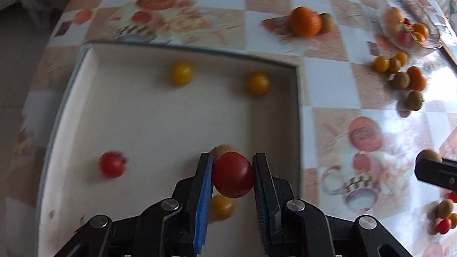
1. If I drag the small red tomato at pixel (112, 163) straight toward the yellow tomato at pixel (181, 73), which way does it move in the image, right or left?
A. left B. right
B.
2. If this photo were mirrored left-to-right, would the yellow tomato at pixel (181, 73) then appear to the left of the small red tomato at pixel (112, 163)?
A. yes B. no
A.
